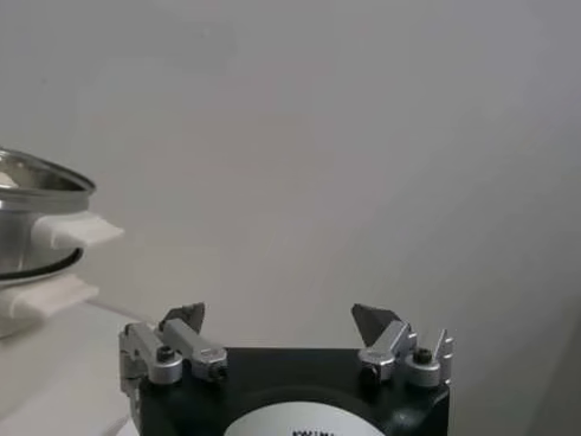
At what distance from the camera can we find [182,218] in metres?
0.609

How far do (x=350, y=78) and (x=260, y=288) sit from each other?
1.142 ft

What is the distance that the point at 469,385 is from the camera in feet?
2.045

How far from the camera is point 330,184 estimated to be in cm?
59.9

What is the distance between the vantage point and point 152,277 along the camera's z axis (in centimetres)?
61.6

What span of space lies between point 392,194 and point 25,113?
0.601m

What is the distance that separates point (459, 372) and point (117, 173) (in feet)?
2.056

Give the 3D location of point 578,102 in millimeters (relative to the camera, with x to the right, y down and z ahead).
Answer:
(404, -162, 573)

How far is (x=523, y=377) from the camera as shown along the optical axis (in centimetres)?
61.8

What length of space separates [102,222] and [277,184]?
0.299 metres

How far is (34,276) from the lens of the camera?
29.6cm

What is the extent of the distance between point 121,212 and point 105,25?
29.5 centimetres

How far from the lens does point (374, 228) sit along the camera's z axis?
60.3 centimetres

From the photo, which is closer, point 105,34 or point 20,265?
point 20,265

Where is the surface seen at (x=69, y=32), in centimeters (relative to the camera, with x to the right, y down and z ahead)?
(-35.2, -29.5, 58.9)

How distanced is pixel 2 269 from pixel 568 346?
733 mm

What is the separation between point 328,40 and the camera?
0.581m

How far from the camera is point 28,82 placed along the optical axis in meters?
0.595

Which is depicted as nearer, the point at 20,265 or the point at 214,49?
the point at 20,265

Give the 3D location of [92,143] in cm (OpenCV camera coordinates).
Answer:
(-31.9, -11.9, 60.2)

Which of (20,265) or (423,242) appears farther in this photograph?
(423,242)
